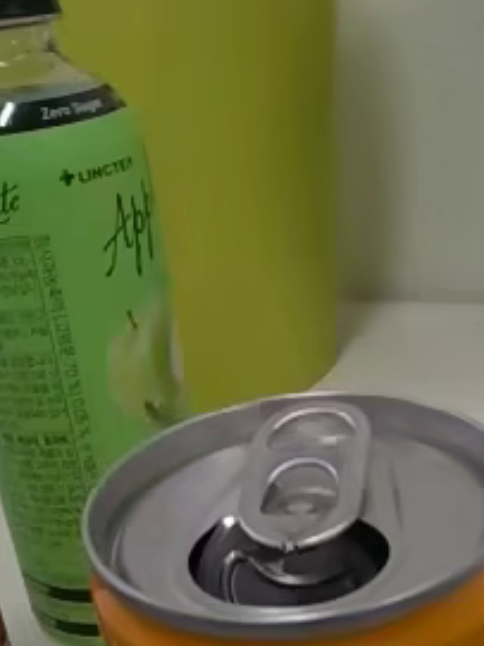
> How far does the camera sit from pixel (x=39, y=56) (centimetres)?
25.0 centimetres
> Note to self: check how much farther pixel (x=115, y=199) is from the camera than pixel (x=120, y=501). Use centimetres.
13.4 centimetres
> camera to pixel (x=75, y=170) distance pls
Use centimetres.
24.2 centimetres
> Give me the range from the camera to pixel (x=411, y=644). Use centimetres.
8.9 centimetres
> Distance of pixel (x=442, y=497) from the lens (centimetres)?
10.6 centimetres
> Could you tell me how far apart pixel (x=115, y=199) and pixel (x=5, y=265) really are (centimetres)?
3.3 centimetres
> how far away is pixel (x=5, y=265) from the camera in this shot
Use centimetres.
24.5 centimetres
